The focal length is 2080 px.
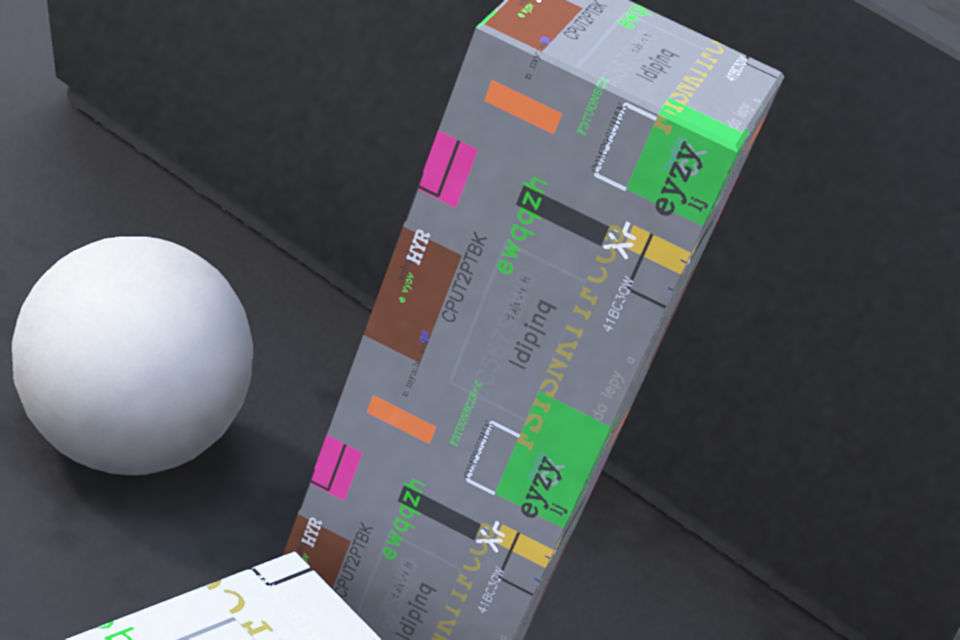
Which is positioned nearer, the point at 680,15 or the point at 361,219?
the point at 680,15

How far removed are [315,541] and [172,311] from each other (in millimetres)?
94

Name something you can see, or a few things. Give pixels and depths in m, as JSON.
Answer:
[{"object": "laptop", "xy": [774, 316], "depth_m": 0.479}]

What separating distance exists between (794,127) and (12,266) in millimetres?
229

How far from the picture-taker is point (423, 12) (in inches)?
19.36

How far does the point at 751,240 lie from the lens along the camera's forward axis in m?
0.467

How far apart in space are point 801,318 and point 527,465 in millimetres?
121

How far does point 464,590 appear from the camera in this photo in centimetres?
39.1

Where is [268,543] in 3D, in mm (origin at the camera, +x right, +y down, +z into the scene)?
(-51, 54, 501)

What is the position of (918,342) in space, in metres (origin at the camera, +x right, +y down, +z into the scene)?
(0.096, 0.005, 0.452)

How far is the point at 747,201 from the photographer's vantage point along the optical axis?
459mm

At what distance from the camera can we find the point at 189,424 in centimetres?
47.8

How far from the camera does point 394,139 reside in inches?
20.99

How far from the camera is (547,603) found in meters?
0.516

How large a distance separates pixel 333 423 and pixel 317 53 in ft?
0.563

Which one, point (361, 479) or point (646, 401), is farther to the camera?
point (646, 401)

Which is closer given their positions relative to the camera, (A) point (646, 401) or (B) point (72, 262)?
(B) point (72, 262)

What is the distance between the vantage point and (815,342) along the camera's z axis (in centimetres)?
47.5
